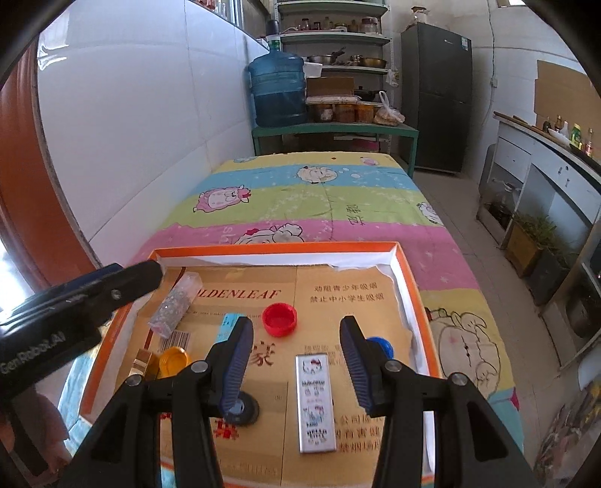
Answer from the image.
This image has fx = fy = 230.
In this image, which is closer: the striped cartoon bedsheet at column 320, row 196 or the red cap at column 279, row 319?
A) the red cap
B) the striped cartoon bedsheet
A
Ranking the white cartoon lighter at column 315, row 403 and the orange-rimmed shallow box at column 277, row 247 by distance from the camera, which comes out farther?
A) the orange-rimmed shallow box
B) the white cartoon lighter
A
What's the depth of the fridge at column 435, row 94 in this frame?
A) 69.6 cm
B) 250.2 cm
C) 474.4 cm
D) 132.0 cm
D
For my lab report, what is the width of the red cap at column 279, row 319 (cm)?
3.1 cm
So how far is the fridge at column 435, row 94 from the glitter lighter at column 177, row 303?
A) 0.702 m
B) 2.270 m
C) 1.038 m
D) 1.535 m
B
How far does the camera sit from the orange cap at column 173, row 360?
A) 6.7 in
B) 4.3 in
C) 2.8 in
A
